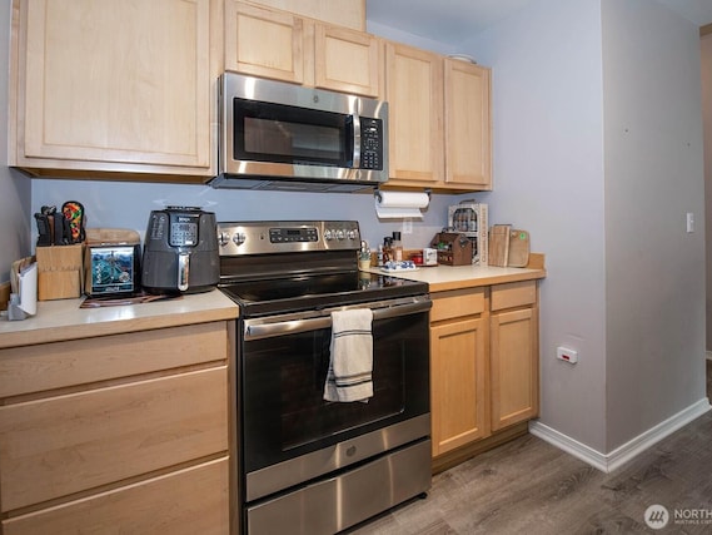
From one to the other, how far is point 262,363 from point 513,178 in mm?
1779

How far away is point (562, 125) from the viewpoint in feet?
6.40

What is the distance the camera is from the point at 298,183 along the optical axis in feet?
5.98

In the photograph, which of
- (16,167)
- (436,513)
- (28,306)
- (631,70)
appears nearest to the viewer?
(28,306)

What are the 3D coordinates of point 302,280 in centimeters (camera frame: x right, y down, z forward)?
(-26, 6, 182)

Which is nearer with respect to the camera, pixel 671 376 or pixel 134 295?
pixel 134 295

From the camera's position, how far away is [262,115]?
158 cm

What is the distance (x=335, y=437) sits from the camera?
1.40 meters

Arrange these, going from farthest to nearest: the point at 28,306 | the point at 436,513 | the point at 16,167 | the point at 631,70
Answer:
the point at 631,70, the point at 436,513, the point at 16,167, the point at 28,306

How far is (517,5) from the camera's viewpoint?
210 cm

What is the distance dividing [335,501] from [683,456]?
1.78m

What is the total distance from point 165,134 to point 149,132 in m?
0.05

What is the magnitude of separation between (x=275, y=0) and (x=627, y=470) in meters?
2.68

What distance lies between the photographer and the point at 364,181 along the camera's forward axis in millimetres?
1829

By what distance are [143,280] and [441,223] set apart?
1826 millimetres

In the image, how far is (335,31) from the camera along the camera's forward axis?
176cm

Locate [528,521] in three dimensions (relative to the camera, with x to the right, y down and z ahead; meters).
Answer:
(0.68, 1.00, 1.49)

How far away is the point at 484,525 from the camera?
1.48 m

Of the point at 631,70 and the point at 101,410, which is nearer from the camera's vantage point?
the point at 101,410

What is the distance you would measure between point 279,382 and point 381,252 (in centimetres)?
119

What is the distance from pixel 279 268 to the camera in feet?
5.98

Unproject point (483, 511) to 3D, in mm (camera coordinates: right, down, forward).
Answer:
(522, 997, 1551)

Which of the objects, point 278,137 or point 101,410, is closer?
point 101,410
